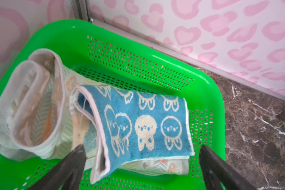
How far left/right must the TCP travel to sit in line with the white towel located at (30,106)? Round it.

Left by 14 cm.

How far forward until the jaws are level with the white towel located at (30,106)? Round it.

7 cm.

